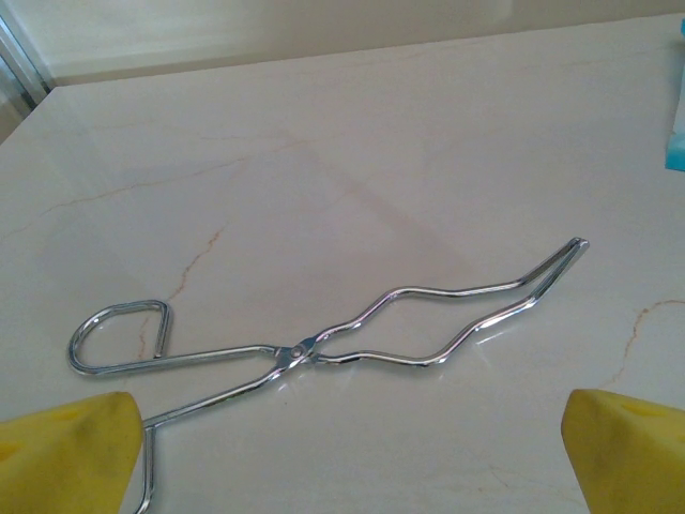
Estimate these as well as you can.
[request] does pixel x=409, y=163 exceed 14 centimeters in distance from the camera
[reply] yes
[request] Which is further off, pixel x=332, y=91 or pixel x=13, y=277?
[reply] Pixel x=332, y=91 is farther.
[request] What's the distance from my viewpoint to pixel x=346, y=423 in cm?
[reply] Depth: 16 centimeters.
